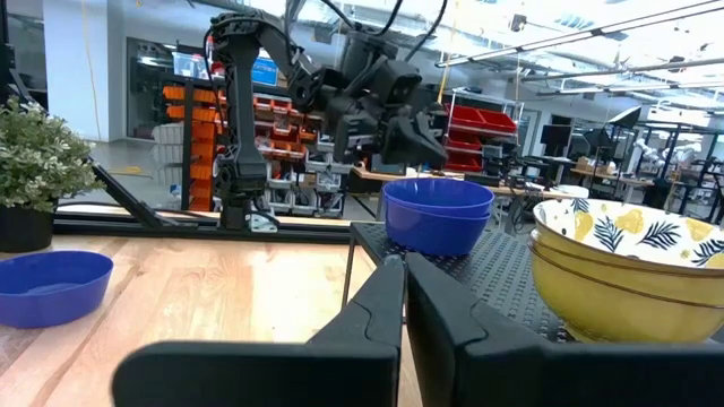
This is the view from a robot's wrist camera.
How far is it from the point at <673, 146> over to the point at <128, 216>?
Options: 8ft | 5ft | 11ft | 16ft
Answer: 16ft
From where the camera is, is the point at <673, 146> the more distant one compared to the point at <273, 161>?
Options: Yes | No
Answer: Yes
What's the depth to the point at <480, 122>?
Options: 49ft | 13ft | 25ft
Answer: 13ft
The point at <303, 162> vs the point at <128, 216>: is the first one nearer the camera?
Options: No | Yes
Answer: No
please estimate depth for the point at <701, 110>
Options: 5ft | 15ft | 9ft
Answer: 15ft
